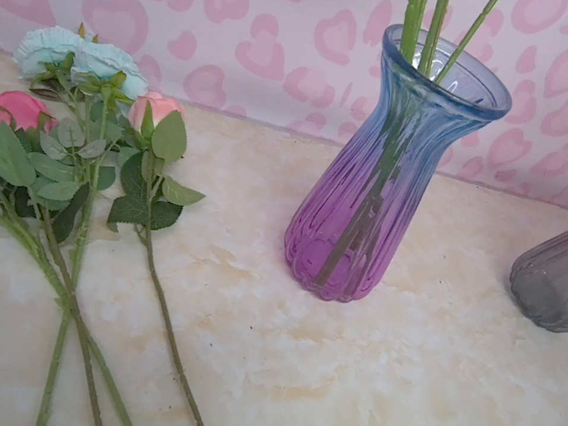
distance camera to the loose roses at x=14, y=171: 332 millimeters
sensor-to-surface at x=94, y=242 distance: 356 millimeters
far object the surface at x=512, y=407 vs the surface at x=394, y=120: the surface at x=512, y=407
